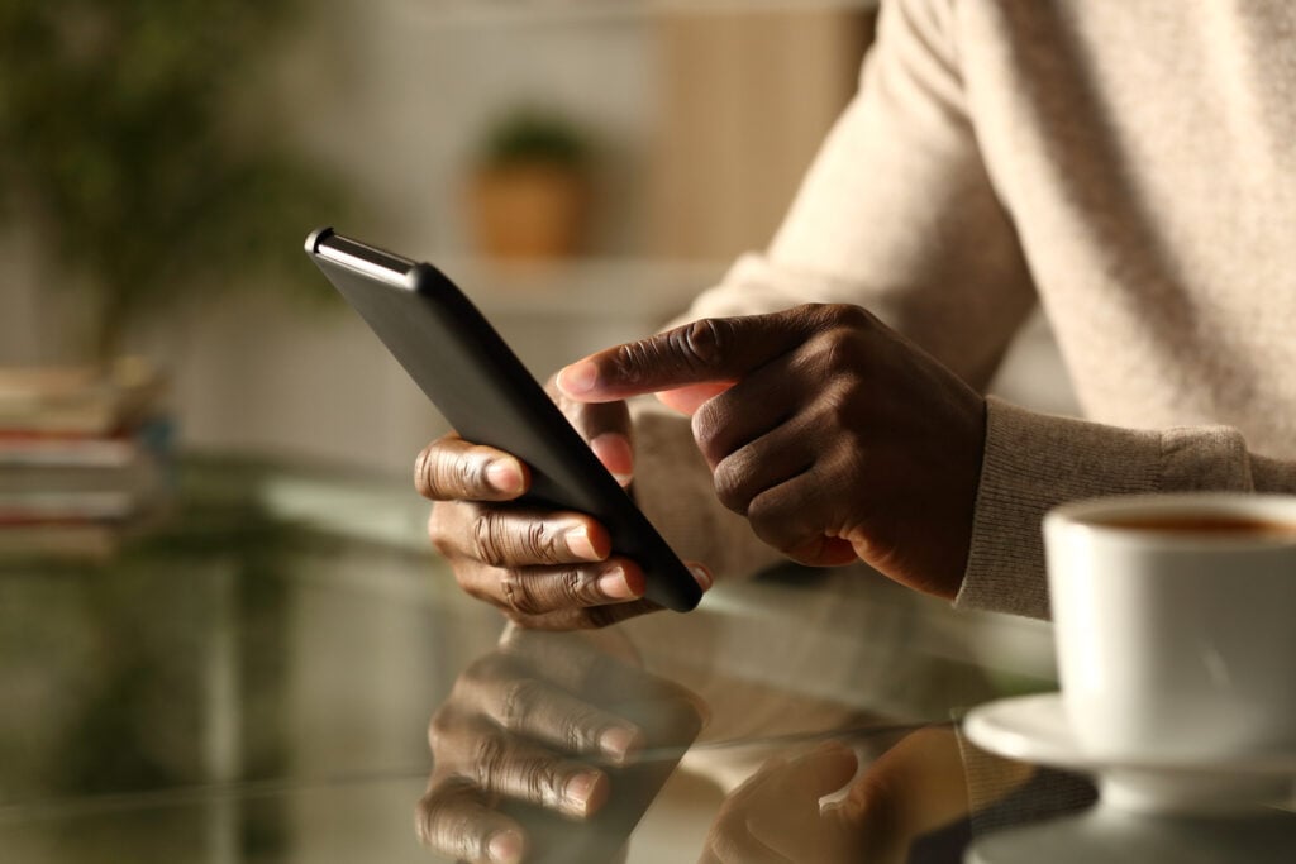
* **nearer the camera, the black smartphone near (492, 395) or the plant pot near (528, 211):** black smartphone
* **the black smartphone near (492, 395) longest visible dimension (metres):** 0.15
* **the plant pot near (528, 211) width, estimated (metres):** 0.12
